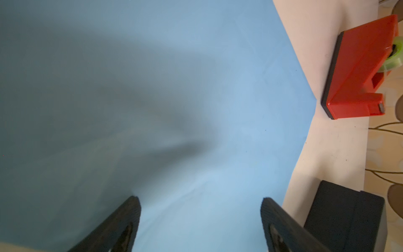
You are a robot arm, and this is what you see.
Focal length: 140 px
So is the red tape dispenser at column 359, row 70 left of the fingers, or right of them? right
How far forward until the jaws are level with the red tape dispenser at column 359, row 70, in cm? roughly 17.5 cm
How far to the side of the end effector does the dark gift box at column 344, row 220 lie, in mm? right: 234 mm
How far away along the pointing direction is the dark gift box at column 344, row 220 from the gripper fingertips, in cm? roughly 7.4 cm
